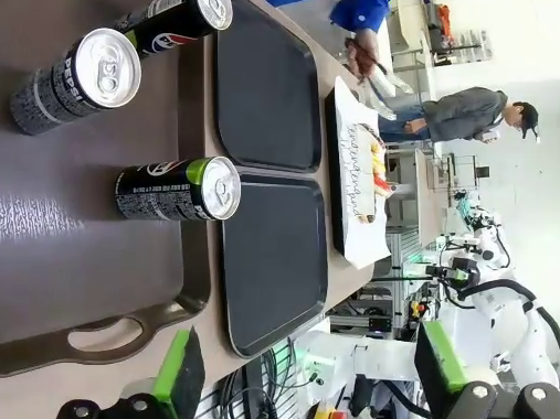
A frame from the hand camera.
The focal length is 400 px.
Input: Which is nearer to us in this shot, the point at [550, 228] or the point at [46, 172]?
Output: point at [46, 172]
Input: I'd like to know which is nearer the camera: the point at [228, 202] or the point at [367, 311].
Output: point at [228, 202]
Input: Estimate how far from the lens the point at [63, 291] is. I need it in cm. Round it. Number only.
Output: 31
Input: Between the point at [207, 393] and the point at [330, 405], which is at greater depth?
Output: point at [330, 405]
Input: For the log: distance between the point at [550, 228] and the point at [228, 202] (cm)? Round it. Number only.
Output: 461
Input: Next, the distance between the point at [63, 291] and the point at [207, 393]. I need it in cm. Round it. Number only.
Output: 47
